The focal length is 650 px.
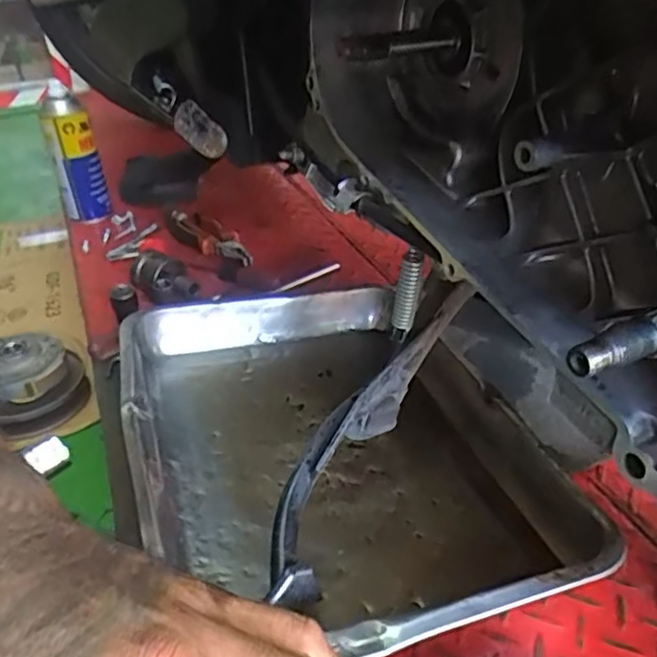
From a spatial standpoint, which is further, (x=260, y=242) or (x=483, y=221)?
(x=260, y=242)

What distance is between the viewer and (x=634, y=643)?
1.324ft

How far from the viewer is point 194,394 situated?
588mm

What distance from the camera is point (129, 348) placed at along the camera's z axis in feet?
1.900

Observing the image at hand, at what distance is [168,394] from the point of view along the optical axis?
580mm

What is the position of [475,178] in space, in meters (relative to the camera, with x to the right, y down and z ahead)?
(0.094, -0.095, 0.411)

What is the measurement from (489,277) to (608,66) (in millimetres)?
116

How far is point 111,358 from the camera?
0.658 meters

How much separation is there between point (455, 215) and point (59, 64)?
1869mm

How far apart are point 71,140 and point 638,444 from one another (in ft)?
2.795

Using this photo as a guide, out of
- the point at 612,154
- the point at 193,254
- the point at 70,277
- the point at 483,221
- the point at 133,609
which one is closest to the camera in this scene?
the point at 133,609

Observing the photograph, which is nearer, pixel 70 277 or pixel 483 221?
pixel 483 221

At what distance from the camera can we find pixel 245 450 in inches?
20.95

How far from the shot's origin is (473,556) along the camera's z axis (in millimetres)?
434

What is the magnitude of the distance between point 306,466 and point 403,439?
5.76 inches

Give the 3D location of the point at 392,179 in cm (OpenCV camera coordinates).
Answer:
(4.2, -9.7, 42.1)

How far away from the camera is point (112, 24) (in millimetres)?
734

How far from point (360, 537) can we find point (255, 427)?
0.482 feet

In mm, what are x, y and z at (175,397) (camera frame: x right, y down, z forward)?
(-137, 62, 579)

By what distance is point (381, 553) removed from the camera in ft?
1.460

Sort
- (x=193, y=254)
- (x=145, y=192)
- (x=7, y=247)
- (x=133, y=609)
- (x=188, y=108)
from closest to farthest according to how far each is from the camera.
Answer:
(x=133, y=609), (x=188, y=108), (x=193, y=254), (x=145, y=192), (x=7, y=247)

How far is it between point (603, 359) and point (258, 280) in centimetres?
60.2

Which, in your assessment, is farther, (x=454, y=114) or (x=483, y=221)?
(x=454, y=114)
